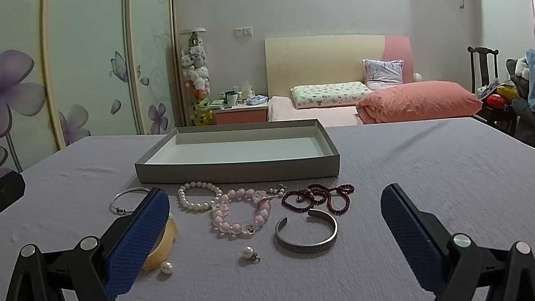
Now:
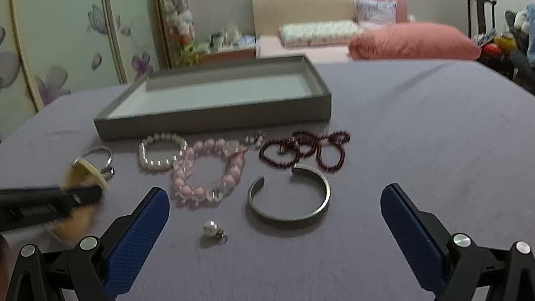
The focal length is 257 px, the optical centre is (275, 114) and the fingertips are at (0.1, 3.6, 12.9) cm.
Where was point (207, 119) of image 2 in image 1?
[235, 172]
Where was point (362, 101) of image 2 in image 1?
[365, 160]
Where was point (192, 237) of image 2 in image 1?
[232, 259]
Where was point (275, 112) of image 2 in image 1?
[293, 169]
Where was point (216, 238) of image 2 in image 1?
[252, 259]
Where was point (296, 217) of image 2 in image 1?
[313, 243]
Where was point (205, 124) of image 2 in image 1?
[234, 176]
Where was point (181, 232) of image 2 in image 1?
[222, 254]
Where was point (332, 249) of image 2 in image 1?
[339, 266]
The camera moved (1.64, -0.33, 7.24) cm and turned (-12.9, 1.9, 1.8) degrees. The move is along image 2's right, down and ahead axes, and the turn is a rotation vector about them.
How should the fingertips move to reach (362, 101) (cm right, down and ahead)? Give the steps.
Match in image 1: (365, 160)
Lens distortion: small
Without the rotation = (365, 160) rotated by (12.9, -1.9, -1.8) degrees = (355, 99)
Parallax in x = 355 - 362 = -7 px, too small to triangulate
Depth ≈ 35.0 cm
Right of the camera ≈ 12.3 cm
Down from the camera ≈ -1.8 cm
From the fingertips = (right, down, depth) - fingertips = (12.3, -1.8, 35.0) - (0.1, 3.6, 12.9) = (12.2, -5.4, 22.1) cm
Is that point where the fingertips would close? no
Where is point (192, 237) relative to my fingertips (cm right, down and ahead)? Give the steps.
Match in image 1: (232, 259)
Lens distortion: too large to triangulate
Depth ≈ 17.0 cm
Right of the camera ≈ -6.3 cm
Down from the camera ≈ 9.3 cm
From the fingertips = (right, down, depth) - fingertips = (-6.3, 9.3, 17.0) - (0.1, 3.6, 12.9) = (-6.4, 5.7, 4.1) cm
Is that point where the fingertips would close? no
